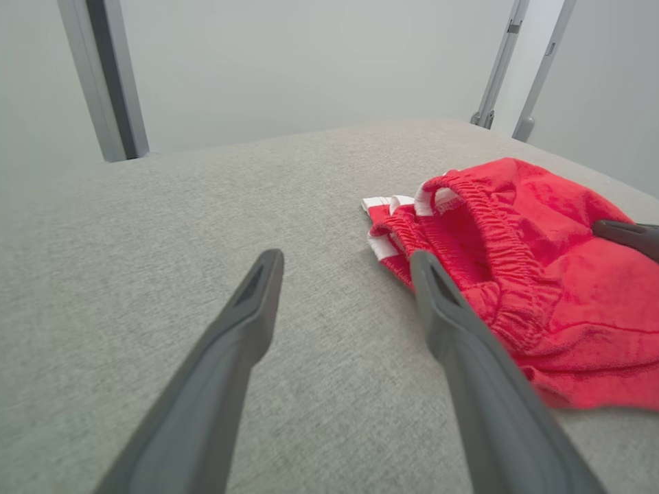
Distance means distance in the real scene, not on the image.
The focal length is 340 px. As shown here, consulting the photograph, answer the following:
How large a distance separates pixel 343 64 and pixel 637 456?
0.77m

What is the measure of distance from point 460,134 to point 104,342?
41.0cm

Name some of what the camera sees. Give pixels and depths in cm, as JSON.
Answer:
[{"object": "garment", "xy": [537, 274], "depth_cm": 15.6}]

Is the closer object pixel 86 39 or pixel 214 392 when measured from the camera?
pixel 214 392

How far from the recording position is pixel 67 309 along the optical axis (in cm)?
16.5

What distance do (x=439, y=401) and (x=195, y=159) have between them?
0.869 ft

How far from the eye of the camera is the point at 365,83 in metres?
0.77

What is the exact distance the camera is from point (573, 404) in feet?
0.48

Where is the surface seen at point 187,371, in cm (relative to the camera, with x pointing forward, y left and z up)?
(6.7, 2.7, -2.4)

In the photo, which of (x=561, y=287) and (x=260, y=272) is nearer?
(x=260, y=272)

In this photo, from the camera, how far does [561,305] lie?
15.7cm

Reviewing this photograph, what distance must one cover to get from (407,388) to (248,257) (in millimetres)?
111

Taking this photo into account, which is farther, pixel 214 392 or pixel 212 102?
pixel 212 102

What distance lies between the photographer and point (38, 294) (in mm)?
171

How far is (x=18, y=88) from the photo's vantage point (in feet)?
1.48

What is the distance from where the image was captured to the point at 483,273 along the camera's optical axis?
19.1 cm

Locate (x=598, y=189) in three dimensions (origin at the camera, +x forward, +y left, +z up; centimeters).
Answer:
(33.2, -28.8, 6.2)

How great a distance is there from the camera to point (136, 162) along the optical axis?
11.35 inches
